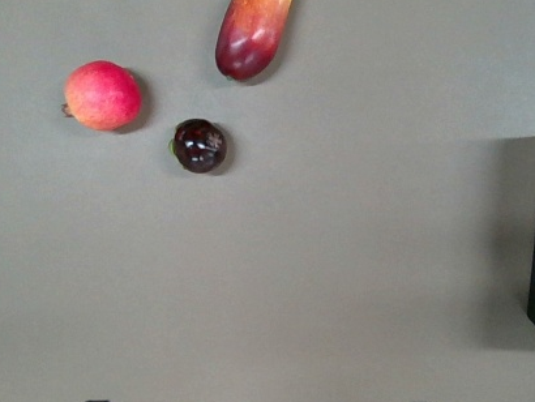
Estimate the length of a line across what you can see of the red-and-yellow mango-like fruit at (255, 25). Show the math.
Physical size ≈ 6.5 cm
Opposite edges: (224, 15), (283, 34)
Size in pixels = √((283 - 224)² + (34 - 15)²) = 62 px
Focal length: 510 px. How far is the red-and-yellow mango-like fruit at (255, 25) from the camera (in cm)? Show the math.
Distance from the camera = focal length × physical size / size in pixels = 510 × 6.5 / 62 = 53.5 cm
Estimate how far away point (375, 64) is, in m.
0.580
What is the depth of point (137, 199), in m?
0.617
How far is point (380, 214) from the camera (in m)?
0.602
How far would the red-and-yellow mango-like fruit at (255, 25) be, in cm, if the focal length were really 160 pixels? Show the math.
Distance from the camera = focal length × physical size / size in pixels = 160 × 6.5 / 62 = 16.8 cm
